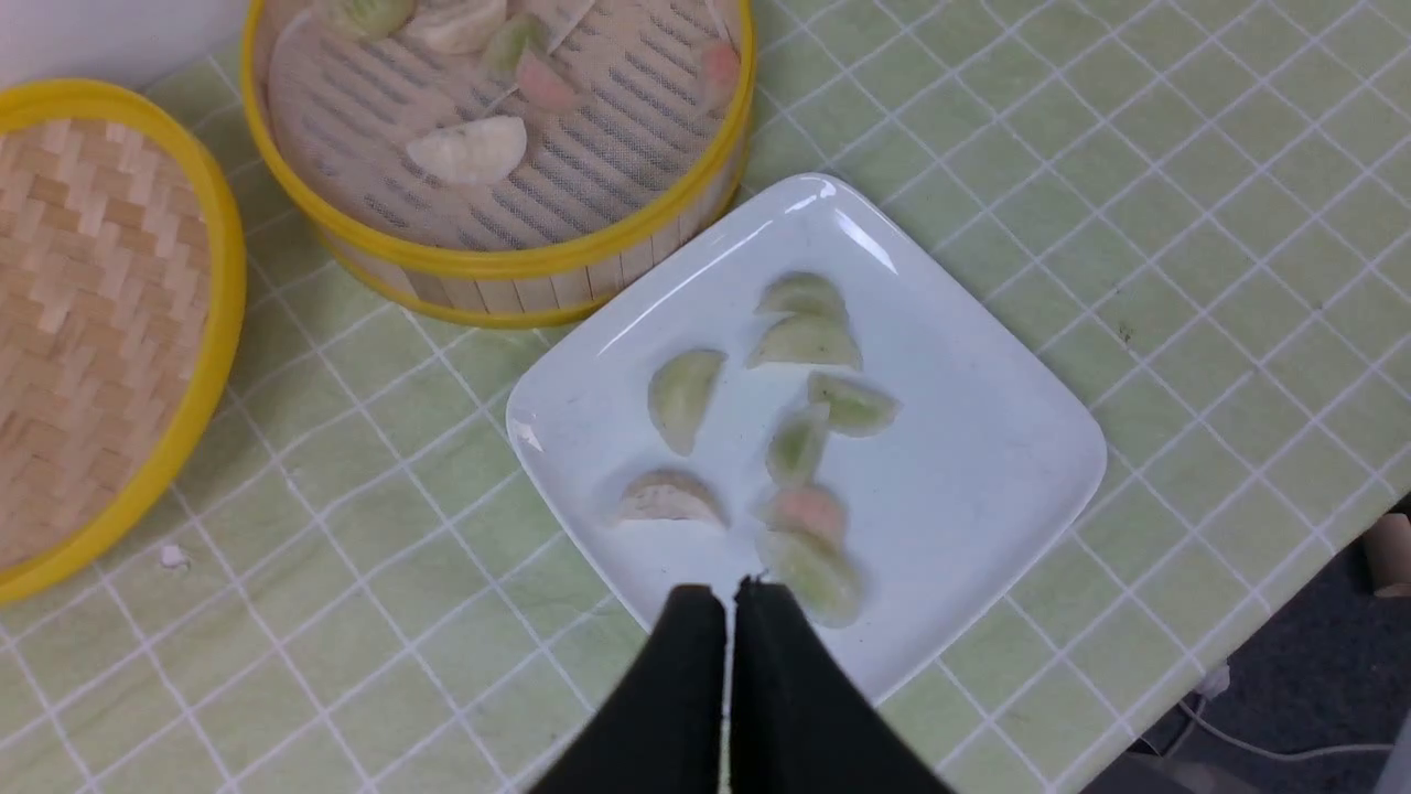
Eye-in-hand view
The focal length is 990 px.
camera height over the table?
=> 48.1 cm.
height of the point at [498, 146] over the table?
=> 4.6 cm.
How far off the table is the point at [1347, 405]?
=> 0.0 cm.
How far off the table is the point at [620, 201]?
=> 3.1 cm.
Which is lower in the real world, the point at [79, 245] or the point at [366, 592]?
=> The point at [366, 592].
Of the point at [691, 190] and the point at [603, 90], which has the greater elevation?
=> The point at [691, 190].
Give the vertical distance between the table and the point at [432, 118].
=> 3.3 cm.
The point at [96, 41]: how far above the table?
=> 3.5 cm.
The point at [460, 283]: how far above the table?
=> 5.0 cm.
